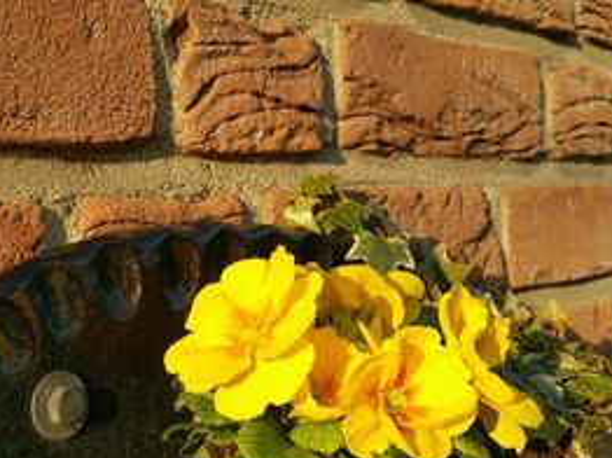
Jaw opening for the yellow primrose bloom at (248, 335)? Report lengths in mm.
Somewhere near 55 millimeters.

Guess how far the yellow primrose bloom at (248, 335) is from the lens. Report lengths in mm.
604 millimeters or so.

